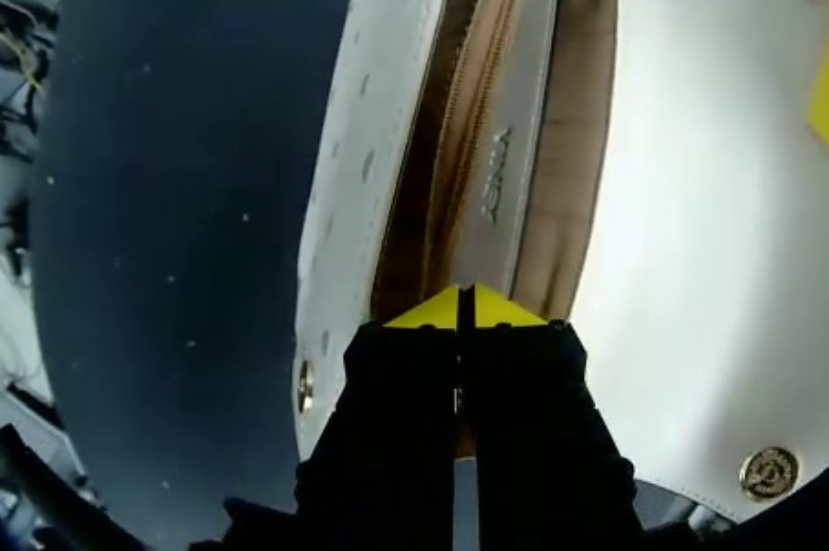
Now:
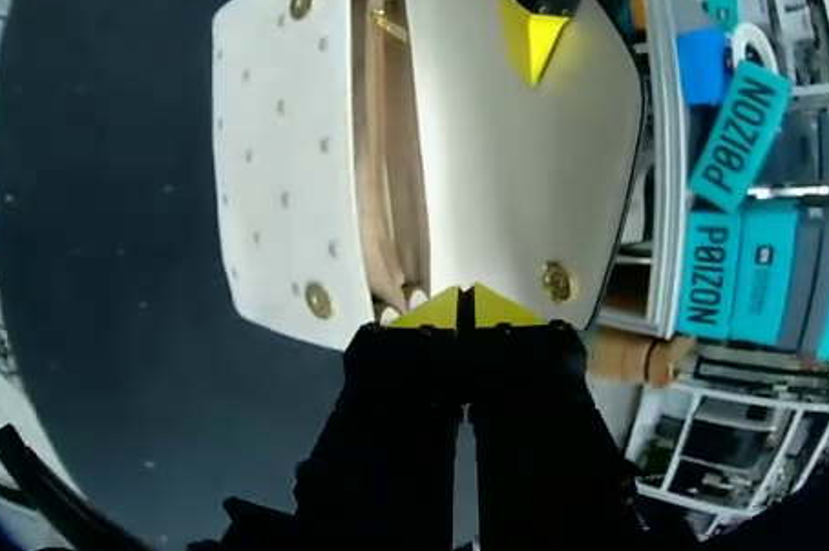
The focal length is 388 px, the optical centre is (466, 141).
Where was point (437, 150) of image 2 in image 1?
[668, 258]
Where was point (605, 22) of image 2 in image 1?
moved
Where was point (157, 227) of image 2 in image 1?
[224, 261]
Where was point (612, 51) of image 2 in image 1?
moved
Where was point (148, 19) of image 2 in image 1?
out of view
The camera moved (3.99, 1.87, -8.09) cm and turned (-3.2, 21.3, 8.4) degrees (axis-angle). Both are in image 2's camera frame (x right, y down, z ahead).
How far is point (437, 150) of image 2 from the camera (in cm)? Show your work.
Match in image 1: (668, 258)
Lens distortion: too large to triangulate
Depth ~ 20.5 cm
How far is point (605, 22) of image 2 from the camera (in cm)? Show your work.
Match in image 1: it moved, so can't triangulate
Depth ~ 12.9 cm
